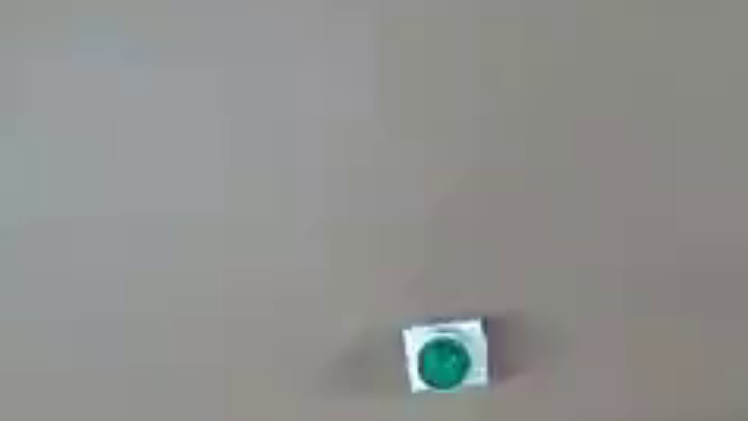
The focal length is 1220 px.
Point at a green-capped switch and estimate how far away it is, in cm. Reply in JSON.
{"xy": [444, 350], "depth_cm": 55.8}
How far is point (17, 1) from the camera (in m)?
0.595
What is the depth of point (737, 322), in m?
0.613
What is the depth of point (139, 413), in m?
0.624
